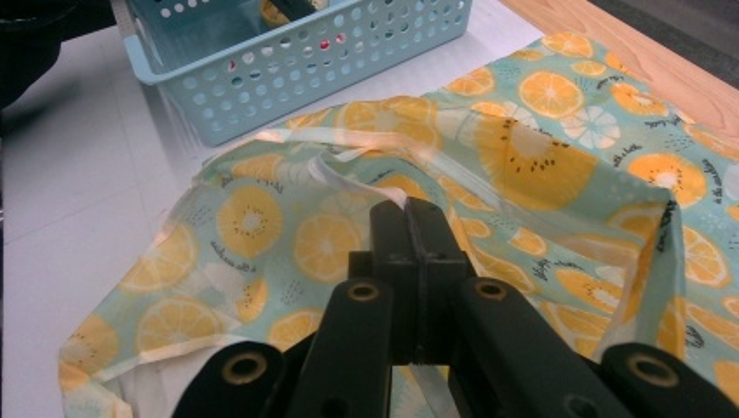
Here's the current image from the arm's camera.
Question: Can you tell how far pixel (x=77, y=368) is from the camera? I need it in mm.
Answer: roughly 203 mm

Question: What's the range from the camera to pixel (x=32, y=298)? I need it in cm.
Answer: roughly 26.8 cm

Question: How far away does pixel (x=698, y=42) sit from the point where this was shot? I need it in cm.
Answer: roughly 124.7 cm

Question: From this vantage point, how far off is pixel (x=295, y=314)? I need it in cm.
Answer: roughly 23.2 cm

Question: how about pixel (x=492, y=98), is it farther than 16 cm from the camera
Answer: yes

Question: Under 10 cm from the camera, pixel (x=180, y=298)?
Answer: no

